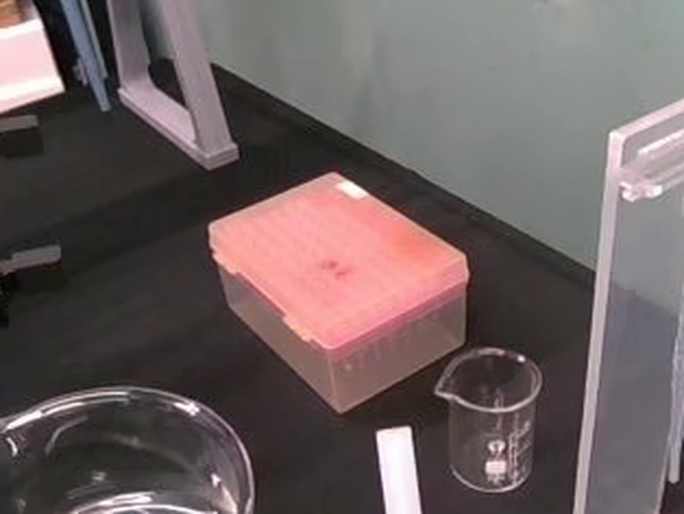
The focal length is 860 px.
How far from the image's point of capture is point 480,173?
3.229 ft

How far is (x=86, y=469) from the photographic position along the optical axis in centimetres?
26.7

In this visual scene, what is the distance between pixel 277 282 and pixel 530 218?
586mm

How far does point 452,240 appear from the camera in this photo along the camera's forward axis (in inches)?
20.39

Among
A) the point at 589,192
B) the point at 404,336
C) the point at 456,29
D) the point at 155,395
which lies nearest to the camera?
the point at 155,395

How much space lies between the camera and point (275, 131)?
0.658 m

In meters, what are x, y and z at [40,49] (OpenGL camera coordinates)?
(-0.565, 0.390, -1.626)

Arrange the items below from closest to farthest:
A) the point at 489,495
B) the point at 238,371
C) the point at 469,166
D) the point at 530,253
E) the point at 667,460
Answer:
the point at 667,460 < the point at 489,495 < the point at 238,371 < the point at 530,253 < the point at 469,166

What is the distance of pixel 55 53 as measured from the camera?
1703 millimetres

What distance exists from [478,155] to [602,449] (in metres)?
0.727

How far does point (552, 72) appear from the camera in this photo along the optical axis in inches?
32.32

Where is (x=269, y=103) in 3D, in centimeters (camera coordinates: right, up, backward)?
(-5.9, 12.5, -70.6)

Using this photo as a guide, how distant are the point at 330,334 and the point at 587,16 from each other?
50.2cm

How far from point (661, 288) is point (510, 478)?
0.144 meters

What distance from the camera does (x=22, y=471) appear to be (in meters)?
0.257

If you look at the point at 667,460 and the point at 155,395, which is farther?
the point at 667,460

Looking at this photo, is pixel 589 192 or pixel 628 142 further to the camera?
pixel 589 192

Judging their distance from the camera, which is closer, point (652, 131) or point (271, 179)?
point (652, 131)

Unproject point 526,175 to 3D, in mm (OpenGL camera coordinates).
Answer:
(198, 87, -917)

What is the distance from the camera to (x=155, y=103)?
69.4 centimetres

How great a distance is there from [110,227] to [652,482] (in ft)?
1.270

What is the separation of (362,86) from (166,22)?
1.840 ft

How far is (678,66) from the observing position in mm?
696
